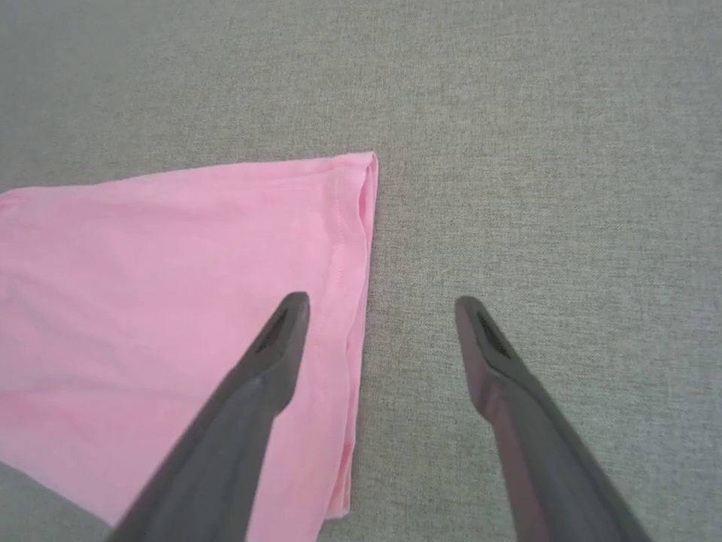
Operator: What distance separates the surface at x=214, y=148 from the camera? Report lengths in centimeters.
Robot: 21.2 centimeters
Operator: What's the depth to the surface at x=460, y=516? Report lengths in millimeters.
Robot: 143 millimeters
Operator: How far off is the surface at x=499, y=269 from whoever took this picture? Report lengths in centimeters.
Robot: 16.2 centimeters
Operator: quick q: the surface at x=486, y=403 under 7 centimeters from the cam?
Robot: No
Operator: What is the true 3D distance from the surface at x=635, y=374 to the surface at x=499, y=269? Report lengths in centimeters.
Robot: 6.5 centimeters
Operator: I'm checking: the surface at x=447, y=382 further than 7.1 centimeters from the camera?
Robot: Yes
